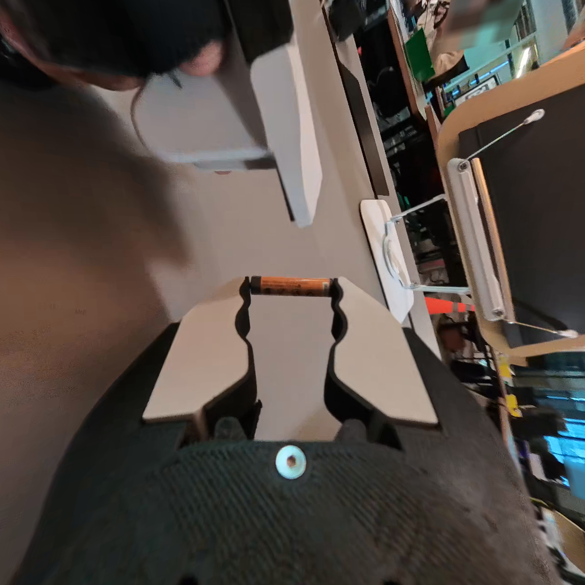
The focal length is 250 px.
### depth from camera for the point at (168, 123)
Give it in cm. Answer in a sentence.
Along the camera's viewing axis, the point at (168, 123) is 8.4 cm out.

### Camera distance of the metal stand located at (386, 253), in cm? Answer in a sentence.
The distance from the camera to the metal stand located at (386, 253) is 43.5 cm.

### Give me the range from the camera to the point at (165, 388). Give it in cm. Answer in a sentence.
The camera is separated from the point at (165, 388) by 6.9 cm.

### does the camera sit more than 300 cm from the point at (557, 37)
yes

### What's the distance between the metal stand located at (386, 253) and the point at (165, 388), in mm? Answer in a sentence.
The direct distance between the metal stand located at (386, 253) and the point at (165, 388) works out to 429 mm.

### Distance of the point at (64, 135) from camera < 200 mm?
yes

